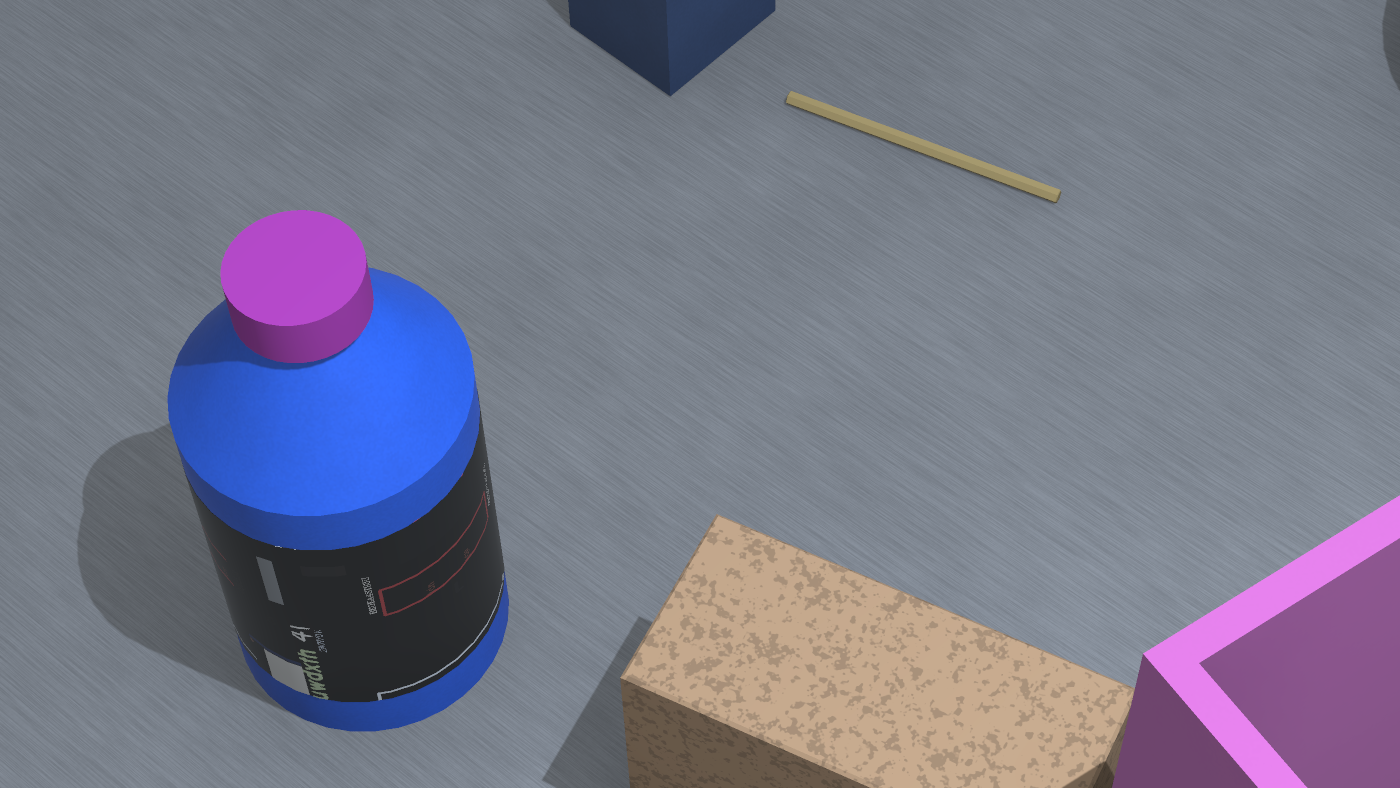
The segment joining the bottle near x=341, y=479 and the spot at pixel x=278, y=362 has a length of 29 mm.
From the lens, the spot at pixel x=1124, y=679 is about 661 mm away.
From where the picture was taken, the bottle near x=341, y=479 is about 575 mm away.
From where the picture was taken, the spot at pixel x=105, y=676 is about 667 mm away.
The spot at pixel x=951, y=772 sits 567 mm from the camera.
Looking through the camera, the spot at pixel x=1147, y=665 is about 472 mm away.
